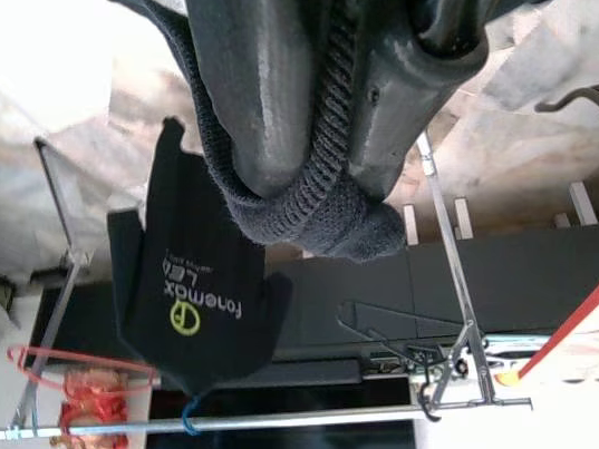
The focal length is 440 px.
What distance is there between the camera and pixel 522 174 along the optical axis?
1.366 meters

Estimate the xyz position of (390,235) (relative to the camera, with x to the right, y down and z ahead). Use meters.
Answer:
(0.019, 0.002, 0.090)

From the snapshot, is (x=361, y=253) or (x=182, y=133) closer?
(x=361, y=253)

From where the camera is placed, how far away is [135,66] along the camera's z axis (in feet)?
3.444

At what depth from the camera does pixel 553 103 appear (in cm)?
111.9

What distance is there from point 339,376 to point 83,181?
1036 millimetres

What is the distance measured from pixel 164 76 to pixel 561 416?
1.587 m

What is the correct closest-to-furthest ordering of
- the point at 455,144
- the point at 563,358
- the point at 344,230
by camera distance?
the point at 344,230 → the point at 563,358 → the point at 455,144

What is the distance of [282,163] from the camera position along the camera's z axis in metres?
0.072

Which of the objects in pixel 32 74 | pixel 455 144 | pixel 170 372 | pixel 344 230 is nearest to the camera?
pixel 344 230

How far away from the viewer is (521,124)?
1.183 meters

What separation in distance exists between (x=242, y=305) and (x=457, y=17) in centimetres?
97.9

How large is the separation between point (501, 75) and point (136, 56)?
0.856 metres

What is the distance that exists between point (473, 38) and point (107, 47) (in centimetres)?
110.1

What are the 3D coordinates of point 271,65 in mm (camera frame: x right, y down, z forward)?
(-5, -28, 79)

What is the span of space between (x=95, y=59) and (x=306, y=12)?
1124 mm

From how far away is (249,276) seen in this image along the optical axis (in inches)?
41.42

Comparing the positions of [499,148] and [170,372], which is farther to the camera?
[499,148]

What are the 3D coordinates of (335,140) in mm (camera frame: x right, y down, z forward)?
(6, -13, 70)

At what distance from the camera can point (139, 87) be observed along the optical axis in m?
1.104

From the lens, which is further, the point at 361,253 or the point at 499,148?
the point at 499,148

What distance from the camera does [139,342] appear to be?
2.868 feet

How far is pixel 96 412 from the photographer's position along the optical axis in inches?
63.29
